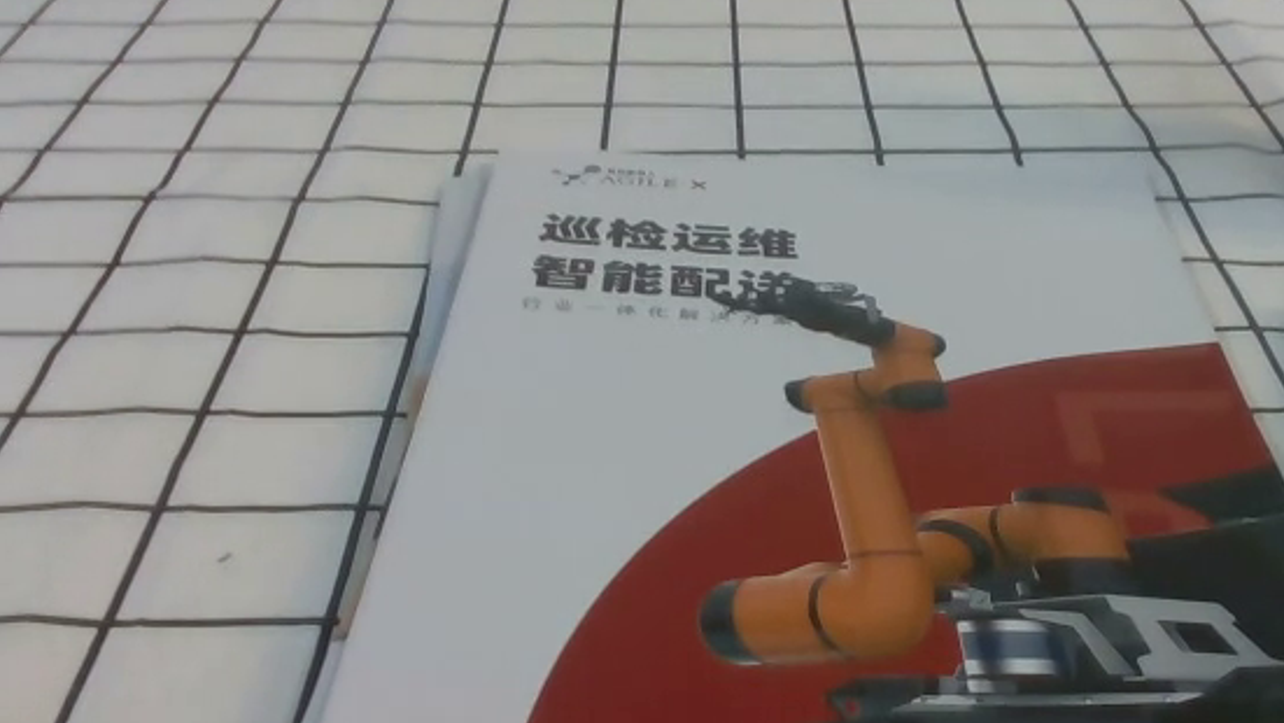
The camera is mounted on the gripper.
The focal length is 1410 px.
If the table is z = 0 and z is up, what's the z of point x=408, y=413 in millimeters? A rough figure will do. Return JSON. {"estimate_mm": 0}
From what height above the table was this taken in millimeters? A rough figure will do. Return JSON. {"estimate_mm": 213}
